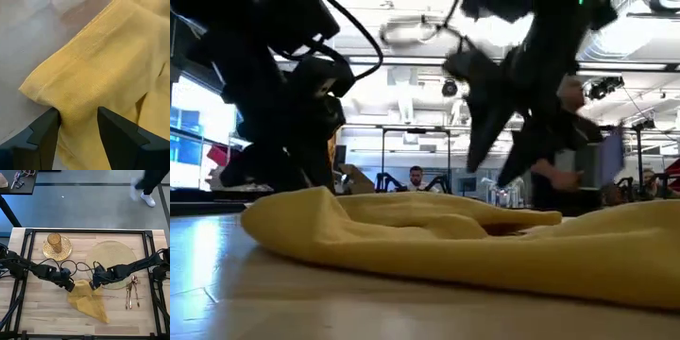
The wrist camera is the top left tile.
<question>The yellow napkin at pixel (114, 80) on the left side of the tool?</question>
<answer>no</answer>
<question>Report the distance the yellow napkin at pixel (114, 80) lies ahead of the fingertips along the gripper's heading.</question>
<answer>approximately 2.3 centimeters</answer>
